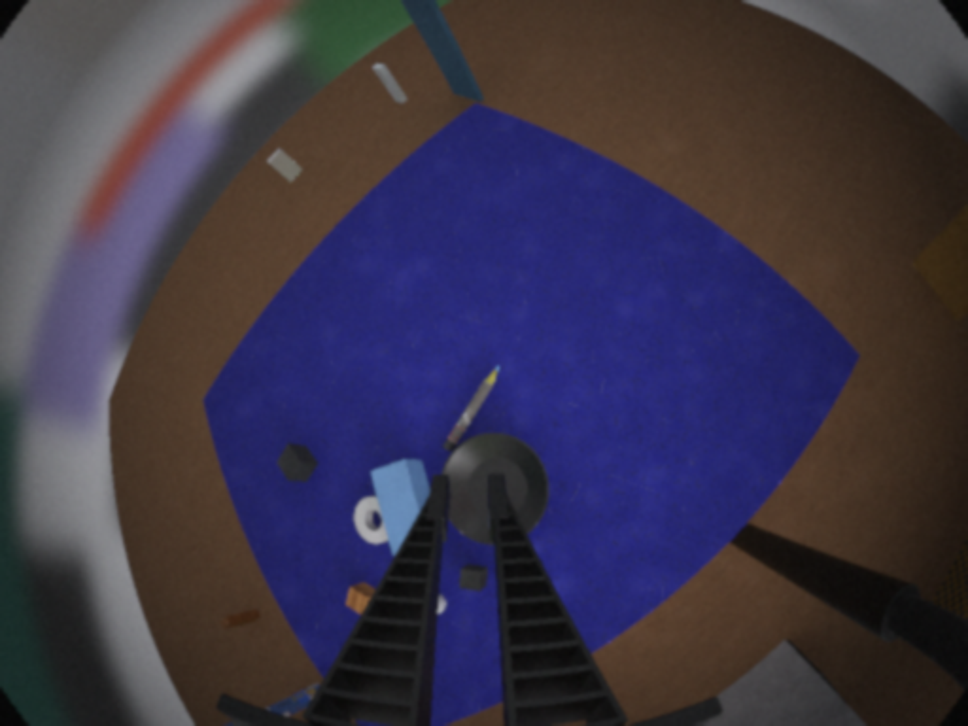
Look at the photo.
Where does the roll of tape located at [367, 520] sit laterally compared with the fingertips, in cm? Reply in plain English.
Should be 15.8 cm to the left.
What distance is the marker located at [469, 411] from the robot's fingertips, in cm? Reply in plain English.
Roughly 30.6 cm.
how much do i slide the jaws over and up or down so they're lined up on the block located at [399, 496]
Measure in cm. Reply in plain English.
Needs 9.6 cm to the left and 19.6 cm down to point at the block located at [399, 496].
Up or down from the gripper's aim in the wrist cam: how far to the roll of tape located at [367, 520], in cm? Reply in plain English.
Offset is 26.8 cm down.
Question for the scene: gripper goes 10 cm ahead in its facing direction — is the block located at [399, 496] still beyond it? True or false?
true
The block located at [360, 596] right of the gripper? True or false?
false
Would you say the plate located at [473, 483] is less than 15 cm from the gripper's fingertips? True or false?
false
